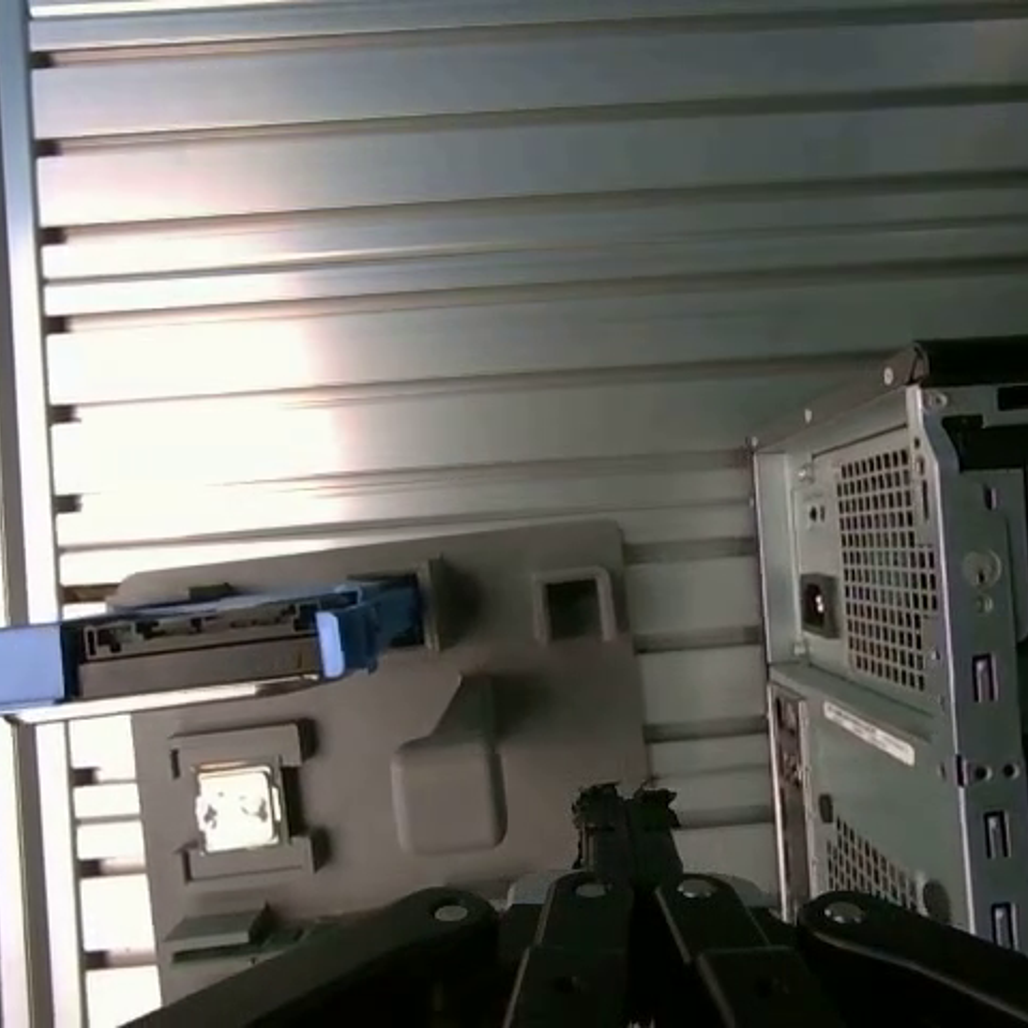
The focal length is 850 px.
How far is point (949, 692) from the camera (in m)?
0.20
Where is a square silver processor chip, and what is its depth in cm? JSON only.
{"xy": [236, 793], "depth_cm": 34.8}
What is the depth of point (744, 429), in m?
0.38
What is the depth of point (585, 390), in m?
0.38
